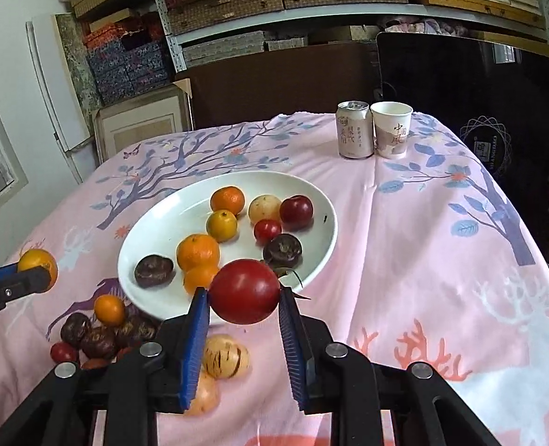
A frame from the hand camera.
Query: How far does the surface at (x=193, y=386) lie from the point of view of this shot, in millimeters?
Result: 74 mm
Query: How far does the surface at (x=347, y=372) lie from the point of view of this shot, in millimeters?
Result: 72 mm
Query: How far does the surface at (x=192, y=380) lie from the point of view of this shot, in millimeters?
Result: 75 mm
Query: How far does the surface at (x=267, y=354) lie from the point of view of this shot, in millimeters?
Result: 228 mm
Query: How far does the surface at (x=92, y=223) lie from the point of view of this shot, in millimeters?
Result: 444 mm
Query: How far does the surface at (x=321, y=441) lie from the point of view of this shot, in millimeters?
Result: 158 mm
